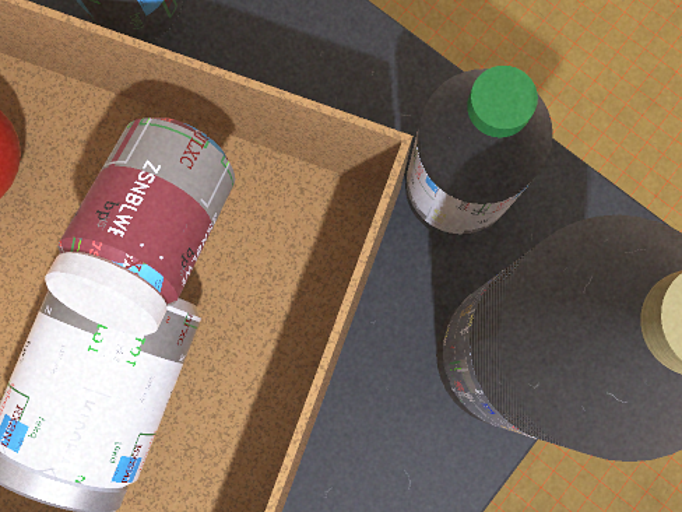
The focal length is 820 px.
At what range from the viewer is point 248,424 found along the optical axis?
51.8 centimetres

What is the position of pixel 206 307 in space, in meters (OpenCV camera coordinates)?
(-0.087, 0.033, 0.529)

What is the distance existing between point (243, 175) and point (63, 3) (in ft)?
0.581

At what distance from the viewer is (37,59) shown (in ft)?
1.768

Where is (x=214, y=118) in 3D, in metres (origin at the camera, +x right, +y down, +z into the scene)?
(-0.080, -0.087, 0.519)

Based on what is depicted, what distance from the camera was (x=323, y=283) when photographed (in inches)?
20.88

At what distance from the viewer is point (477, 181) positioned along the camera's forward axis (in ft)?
1.344

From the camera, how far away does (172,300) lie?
41.4 centimetres

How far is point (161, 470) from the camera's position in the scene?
514 mm

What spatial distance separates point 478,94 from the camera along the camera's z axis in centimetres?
37.1

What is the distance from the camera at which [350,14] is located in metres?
0.561

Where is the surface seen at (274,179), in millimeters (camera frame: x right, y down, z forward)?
(-44, -50, 541)

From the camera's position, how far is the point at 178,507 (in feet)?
1.676
